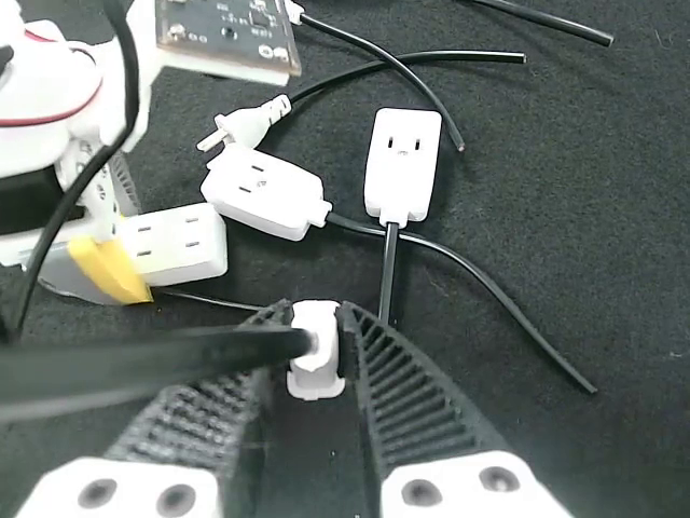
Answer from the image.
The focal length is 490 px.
**Question:** Need the closer of the spot at pixel (538, 100) and the spot at pixel (566, 266) to the camera.
**Answer:** The spot at pixel (566, 266).

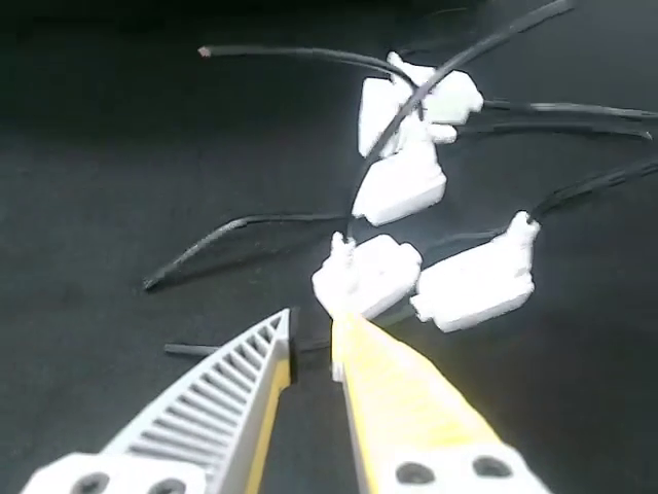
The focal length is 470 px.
**Question:** Need the closer of the spot at pixel (58, 406) and the spot at pixel (641, 245) to the camera.
**Answer:** The spot at pixel (58, 406).

